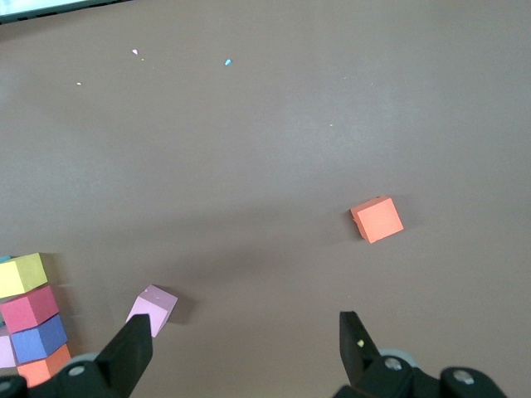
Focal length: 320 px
From the fingertips, how far forward (along the gripper axis) is the orange block at column 377, row 219 in cm?
~37.6 centimeters
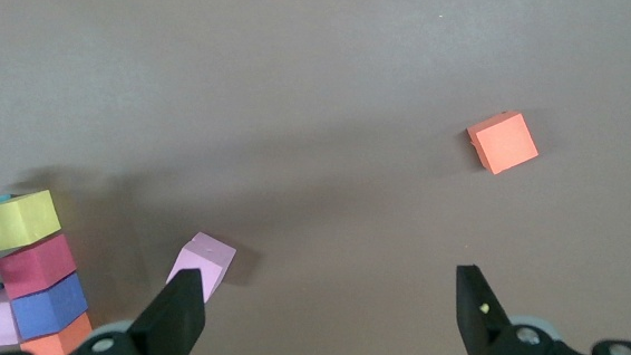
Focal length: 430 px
From the fingertips, how far forward (along the gripper axis) is the orange block at column 502, row 138 in cm?
~37.8 centimeters
